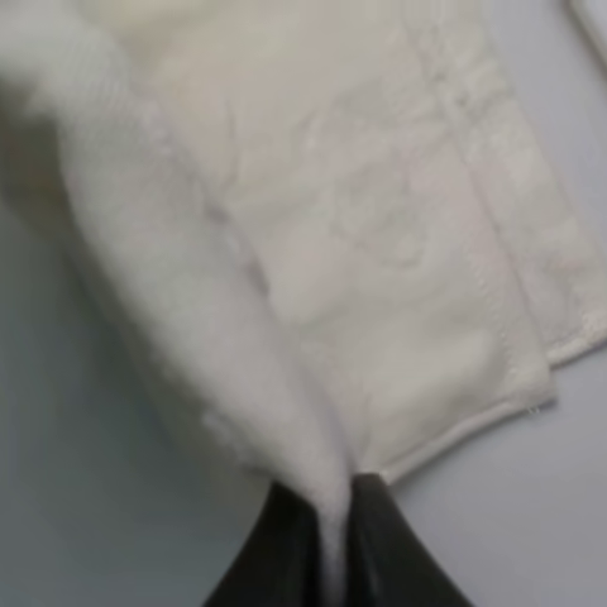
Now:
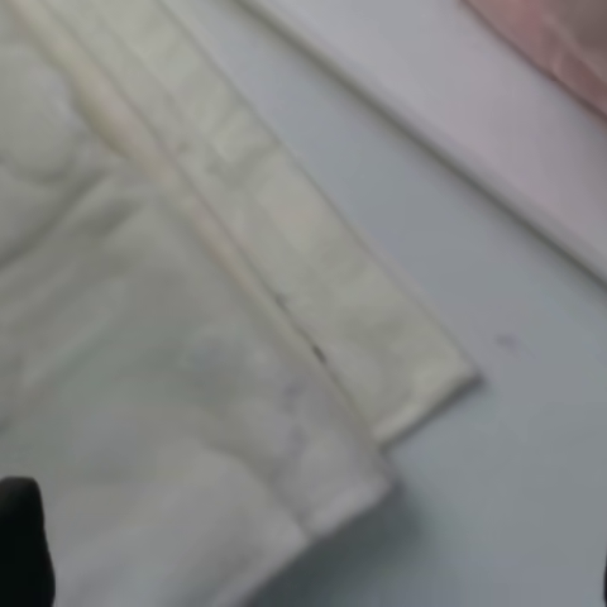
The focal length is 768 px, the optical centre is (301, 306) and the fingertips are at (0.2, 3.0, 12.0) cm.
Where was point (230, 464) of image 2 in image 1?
[416, 326]
